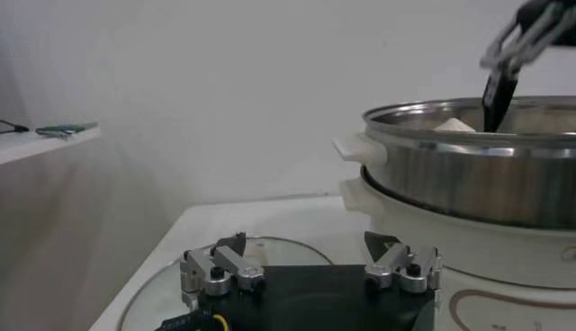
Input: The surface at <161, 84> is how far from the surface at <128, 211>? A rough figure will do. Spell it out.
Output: thirty-three centimetres
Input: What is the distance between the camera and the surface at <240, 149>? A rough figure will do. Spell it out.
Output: sixty-eight centimetres
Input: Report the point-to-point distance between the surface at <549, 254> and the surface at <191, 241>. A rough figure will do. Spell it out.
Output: fifty centimetres
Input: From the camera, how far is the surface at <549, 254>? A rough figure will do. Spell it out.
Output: twenty-two centimetres
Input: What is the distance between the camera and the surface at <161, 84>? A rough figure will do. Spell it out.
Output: sixty-four centimetres
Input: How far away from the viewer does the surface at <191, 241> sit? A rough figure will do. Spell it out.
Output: fifty-four centimetres
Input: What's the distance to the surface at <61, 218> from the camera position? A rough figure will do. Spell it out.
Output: seventy-three centimetres
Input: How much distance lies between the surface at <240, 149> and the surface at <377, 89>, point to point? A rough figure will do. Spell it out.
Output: thirty-three centimetres
